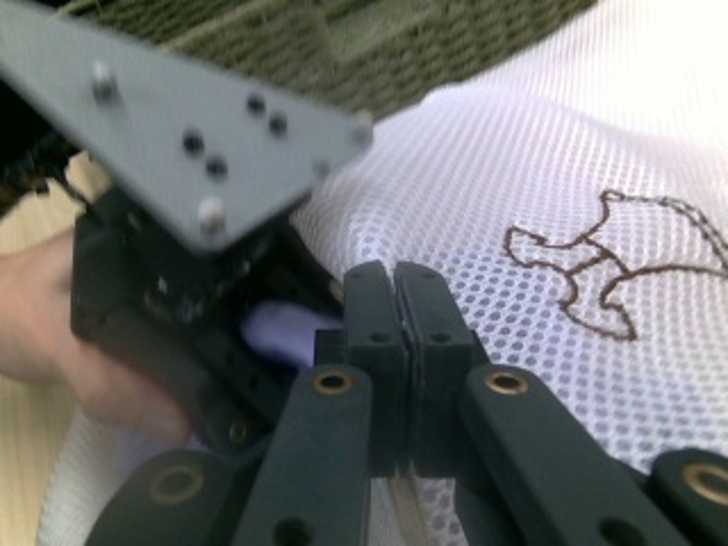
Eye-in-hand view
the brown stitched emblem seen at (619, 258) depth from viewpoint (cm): 19.1
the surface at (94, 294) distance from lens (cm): 13.6
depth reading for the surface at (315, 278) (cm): 16.9
